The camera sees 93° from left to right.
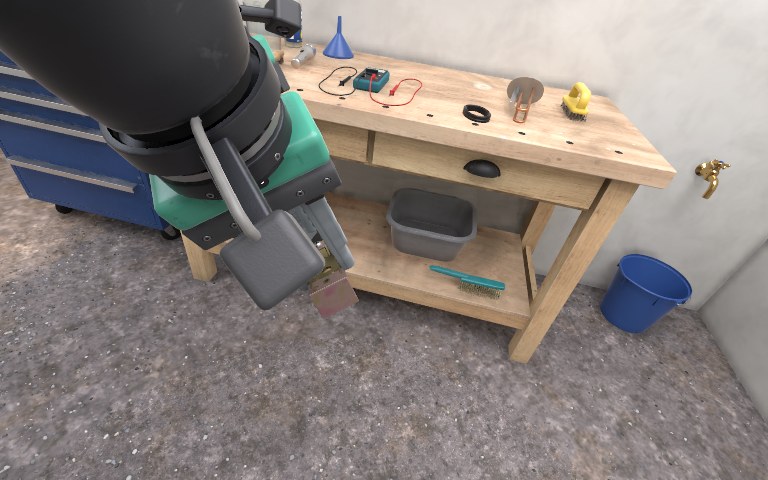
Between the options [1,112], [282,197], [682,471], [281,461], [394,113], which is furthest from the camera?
[1,112]

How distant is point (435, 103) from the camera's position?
104.4 centimetres

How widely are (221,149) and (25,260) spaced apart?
2.044 metres

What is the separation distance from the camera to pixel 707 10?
114.5 centimetres

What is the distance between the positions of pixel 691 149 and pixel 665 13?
51.2cm

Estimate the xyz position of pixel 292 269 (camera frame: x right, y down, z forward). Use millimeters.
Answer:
(-28, 9, 110)

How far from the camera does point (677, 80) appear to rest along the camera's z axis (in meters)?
1.268

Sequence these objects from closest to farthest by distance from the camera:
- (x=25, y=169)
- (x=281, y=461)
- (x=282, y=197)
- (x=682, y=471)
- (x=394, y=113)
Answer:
(x=282, y=197) → (x=394, y=113) → (x=281, y=461) → (x=682, y=471) → (x=25, y=169)

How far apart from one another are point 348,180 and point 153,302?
98.1 centimetres

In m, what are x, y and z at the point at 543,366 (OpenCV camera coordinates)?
(0.629, 0.499, 1.442)

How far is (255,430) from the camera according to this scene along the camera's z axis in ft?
3.714

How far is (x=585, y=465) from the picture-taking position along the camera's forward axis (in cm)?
116.7

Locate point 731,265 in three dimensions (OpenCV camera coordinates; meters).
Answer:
(1.545, 0.113, 1.625)

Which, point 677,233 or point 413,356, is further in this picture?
point 677,233

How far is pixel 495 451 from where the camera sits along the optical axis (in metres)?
1.168

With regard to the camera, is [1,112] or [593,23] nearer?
[593,23]

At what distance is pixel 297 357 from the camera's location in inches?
52.96

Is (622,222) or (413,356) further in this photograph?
(622,222)

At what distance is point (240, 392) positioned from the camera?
3.999ft

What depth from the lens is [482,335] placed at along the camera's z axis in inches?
60.09

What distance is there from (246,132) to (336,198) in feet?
5.385

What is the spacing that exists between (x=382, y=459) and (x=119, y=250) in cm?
145.5

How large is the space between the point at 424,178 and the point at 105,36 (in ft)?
5.394
